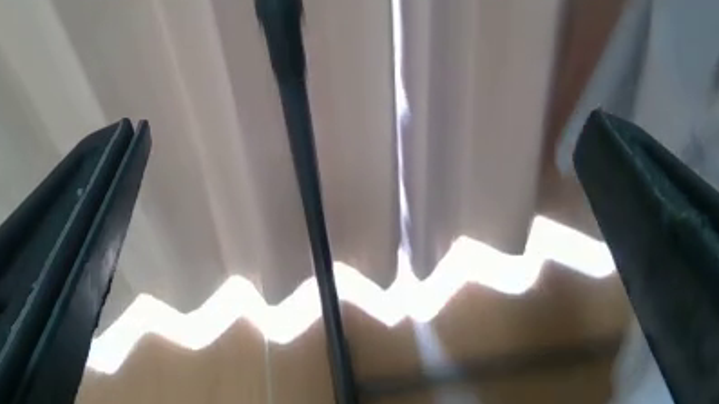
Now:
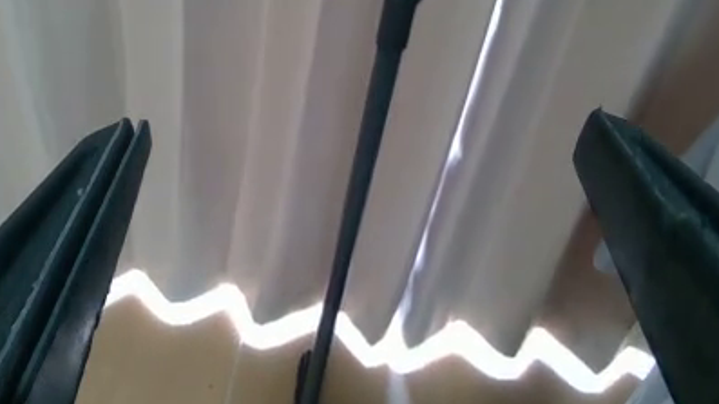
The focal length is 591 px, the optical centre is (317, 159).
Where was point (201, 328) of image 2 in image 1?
[226, 336]
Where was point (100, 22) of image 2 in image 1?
out of view
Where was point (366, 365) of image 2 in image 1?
[389, 323]
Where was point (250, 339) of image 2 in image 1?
[272, 335]
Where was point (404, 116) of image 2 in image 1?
[339, 91]
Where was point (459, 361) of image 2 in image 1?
[474, 288]
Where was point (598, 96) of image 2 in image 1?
[526, 5]
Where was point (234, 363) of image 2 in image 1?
[265, 361]
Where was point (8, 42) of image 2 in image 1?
out of view
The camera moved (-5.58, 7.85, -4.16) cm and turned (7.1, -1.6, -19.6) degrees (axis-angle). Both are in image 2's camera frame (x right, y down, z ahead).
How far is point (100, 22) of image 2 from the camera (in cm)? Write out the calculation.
In image 1: out of view, so can't triangulate
Estimated depth ≈ 76.5 cm
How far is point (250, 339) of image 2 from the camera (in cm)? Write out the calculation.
In image 1: (272, 335)
Lens distortion: small
Without the rotation = (272, 335) rotated by (-7.1, 1.6, 19.6) degrees = (215, 392)
Shift in y = 392 − 339 = 53 px
Pixels from centre = 392 − 159 = 233 px
Depth = (focal length × move down − pixels from centre × move ahead) ÷ shift = (591 × 7.85 − 233 × (-4.16)) ÷ 53 = (4639.35 − (-969.28)) ÷ 53 = 5608.63 ÷ 53 = 105.8 cm
